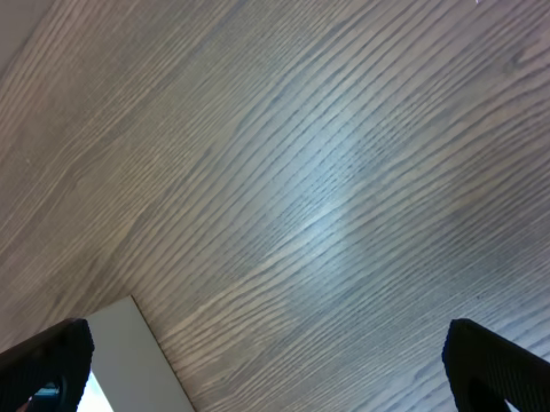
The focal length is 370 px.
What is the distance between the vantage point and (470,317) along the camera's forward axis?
0.32 metres

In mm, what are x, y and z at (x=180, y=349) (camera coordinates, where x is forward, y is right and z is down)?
(405, -104, 158)

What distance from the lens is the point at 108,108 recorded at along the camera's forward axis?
0.40 meters

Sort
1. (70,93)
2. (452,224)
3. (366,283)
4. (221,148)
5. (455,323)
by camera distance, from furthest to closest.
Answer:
(70,93), (221,148), (366,283), (452,224), (455,323)

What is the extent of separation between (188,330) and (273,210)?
16.4cm

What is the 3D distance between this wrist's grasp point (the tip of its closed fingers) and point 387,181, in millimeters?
263

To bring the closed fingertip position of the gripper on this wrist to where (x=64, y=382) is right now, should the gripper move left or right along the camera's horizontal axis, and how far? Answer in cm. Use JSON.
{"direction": "left", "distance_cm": 4.5}

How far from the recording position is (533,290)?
0.31 metres

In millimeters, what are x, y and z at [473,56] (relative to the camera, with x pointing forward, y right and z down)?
(303, 161, -121)

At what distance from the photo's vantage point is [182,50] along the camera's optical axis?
374 millimetres

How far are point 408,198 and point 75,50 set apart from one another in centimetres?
39.1

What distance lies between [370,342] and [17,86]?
0.49 metres

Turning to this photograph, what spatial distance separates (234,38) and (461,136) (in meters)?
0.23

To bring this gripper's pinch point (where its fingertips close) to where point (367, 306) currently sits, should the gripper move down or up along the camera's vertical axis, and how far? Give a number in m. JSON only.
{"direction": "down", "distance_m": 0.058}

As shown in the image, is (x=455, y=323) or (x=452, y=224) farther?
(x=452, y=224)

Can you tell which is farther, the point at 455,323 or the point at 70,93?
the point at 70,93

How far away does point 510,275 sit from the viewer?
31.0 cm

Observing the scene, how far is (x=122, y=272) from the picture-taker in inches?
16.44

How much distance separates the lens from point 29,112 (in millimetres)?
436

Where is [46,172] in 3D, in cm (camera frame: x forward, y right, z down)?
(43.6, -27.6, -4.1)

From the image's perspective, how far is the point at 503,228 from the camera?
30.8cm

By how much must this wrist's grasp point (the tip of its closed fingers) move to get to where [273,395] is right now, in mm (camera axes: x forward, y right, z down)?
(284, 2, 159)

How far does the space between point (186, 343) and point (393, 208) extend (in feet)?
0.85

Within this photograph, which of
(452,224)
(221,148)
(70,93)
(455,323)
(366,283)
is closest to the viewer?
(455,323)

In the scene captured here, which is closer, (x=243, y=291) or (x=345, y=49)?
(x=345, y=49)

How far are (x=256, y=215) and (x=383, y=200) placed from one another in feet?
0.40

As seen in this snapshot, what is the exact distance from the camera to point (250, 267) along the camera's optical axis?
374mm
